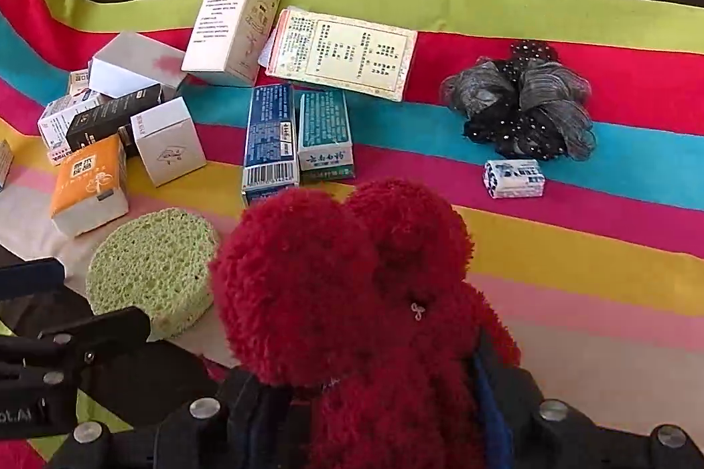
How wide does the teal box located at (324, 142) measure?
Answer: About 3.0 cm
